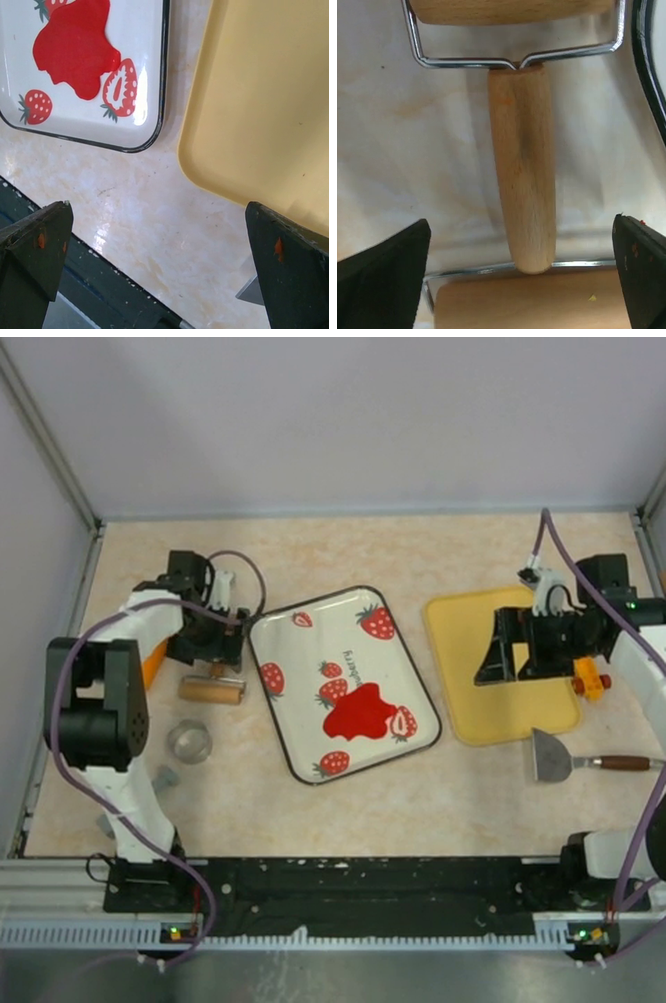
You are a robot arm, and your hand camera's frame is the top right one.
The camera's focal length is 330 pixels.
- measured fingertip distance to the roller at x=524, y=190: 23 mm
